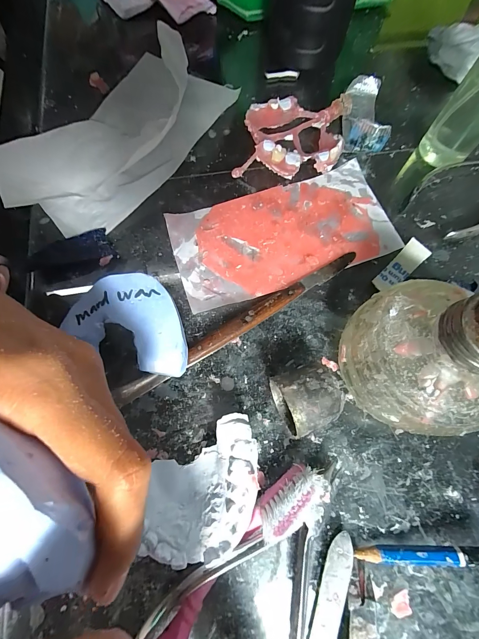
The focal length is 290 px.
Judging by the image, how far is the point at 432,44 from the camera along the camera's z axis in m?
0.243

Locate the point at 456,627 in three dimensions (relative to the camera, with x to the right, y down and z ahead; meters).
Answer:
(0.103, 0.146, 0.137)

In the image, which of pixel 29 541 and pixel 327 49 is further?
pixel 327 49

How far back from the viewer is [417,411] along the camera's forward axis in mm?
127

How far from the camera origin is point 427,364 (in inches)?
4.86

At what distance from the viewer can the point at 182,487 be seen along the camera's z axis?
0.485 ft

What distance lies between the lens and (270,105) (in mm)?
215

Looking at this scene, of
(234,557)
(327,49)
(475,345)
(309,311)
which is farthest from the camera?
(327,49)

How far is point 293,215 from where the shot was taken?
20.0 cm

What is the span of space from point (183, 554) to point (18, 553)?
0.259ft

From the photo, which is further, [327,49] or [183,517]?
[327,49]

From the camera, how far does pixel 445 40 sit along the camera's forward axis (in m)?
0.235

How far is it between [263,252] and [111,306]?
99 mm

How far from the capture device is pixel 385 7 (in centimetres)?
27.2

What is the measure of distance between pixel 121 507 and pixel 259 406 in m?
0.098

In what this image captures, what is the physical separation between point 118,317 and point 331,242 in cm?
14.1

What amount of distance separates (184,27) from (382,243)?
0.258 m

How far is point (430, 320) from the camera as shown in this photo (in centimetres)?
12.7

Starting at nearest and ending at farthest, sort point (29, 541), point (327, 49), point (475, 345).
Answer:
point (29, 541), point (475, 345), point (327, 49)

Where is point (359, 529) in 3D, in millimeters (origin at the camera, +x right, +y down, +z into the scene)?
(62, 108, 149)

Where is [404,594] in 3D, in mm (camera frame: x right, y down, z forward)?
(79, 132, 139)

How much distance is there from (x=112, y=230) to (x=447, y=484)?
252 millimetres

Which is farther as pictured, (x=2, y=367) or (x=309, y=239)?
(x=309, y=239)
